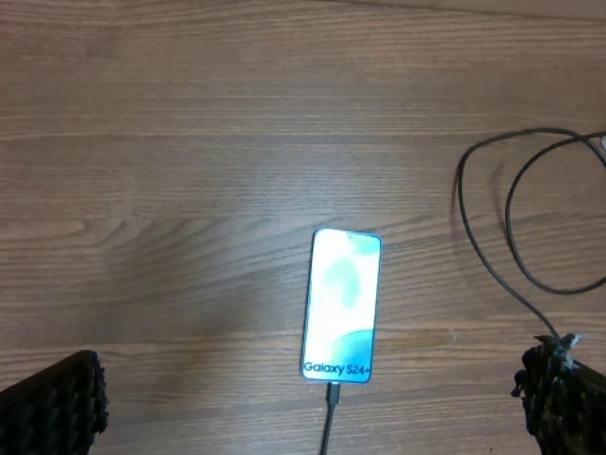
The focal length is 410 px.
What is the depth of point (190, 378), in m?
0.414
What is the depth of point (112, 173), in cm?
42.3
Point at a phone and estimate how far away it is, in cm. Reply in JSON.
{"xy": [345, 264], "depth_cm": 44.4}
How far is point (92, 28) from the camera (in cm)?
43.5
